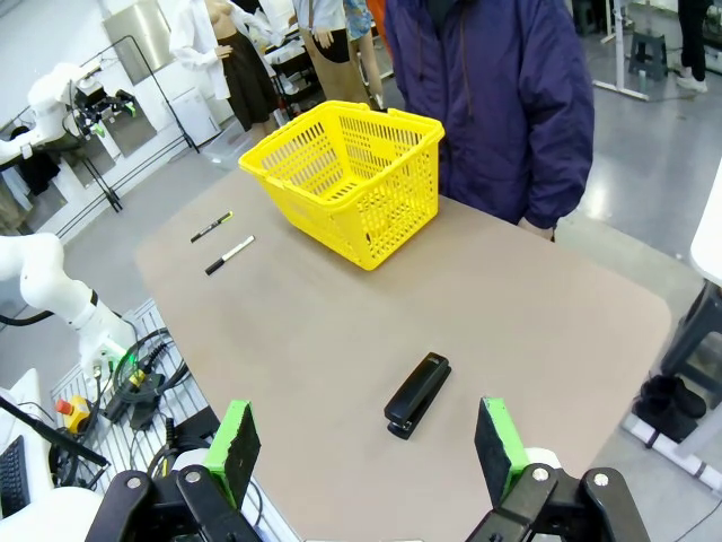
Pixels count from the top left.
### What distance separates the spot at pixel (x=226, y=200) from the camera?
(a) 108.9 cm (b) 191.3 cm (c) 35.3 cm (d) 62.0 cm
(a)

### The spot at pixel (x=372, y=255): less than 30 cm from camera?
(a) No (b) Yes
(a)

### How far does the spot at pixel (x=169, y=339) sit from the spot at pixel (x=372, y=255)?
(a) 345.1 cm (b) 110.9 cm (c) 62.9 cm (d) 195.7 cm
(c)

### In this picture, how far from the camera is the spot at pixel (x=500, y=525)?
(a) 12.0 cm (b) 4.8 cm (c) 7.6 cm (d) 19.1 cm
(c)

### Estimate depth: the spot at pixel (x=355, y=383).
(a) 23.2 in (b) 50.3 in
(a)

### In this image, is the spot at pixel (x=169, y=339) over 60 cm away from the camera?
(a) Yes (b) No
(a)

